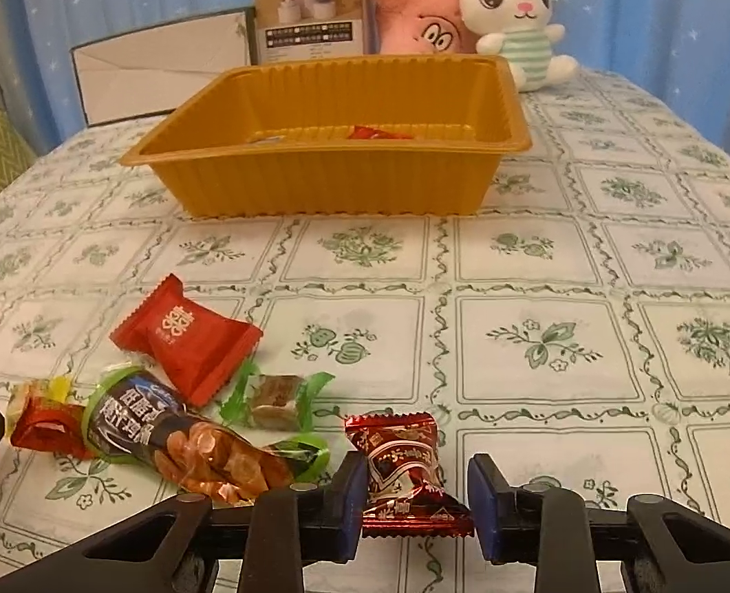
For this image, determine the depth of the dark red candy at (402, 472). Answer in inches.
Answer:
5.2 in.
For this image, determine the depth of point (240, 298). Answer in inches.
Answer:
11.5 in.
For this image, determine the depth of point (141, 332). Answer in inches.
Answer:
9.5 in.
For this image, determine the depth of point (704, 328). Answer in inches.
Answer:
9.2 in.
For this image, determine the depth of point (62, 481). Answer in inches.
Answer:
7.7 in.
